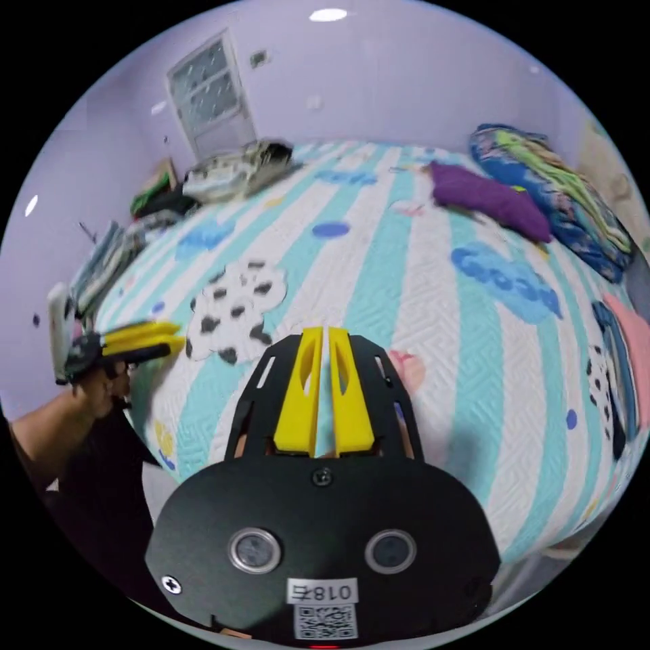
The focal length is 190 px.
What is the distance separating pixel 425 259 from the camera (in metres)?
0.246

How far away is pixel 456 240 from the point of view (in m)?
0.263

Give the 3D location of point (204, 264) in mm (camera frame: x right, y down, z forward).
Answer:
(-236, -129, 323)

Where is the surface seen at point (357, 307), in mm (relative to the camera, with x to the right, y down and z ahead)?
(40, -25, 218)

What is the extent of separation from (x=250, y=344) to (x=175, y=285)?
251mm

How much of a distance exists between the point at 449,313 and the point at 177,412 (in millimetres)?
343

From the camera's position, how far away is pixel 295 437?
0.060 m

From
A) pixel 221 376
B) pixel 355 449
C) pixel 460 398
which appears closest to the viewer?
pixel 355 449

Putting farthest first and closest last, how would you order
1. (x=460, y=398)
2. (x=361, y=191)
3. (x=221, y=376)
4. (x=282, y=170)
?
(x=282, y=170) > (x=361, y=191) > (x=221, y=376) > (x=460, y=398)

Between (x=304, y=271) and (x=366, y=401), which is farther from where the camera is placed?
(x=304, y=271)

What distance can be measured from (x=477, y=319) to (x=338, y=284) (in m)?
0.180

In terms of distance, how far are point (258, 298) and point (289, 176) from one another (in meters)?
0.560

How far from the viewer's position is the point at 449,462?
11.8 cm

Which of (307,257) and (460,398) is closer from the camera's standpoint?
(460,398)

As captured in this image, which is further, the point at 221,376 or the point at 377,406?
the point at 221,376

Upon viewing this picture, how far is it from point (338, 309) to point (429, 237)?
0.213 m

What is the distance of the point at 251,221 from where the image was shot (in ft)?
1.263

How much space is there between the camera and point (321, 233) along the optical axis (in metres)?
0.309

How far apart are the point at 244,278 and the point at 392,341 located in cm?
23.2

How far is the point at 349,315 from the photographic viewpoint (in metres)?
0.215

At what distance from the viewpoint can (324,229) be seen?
0.316 m

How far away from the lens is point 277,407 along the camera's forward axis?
71 millimetres

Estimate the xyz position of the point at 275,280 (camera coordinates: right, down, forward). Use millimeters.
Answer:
(-68, -70, 264)
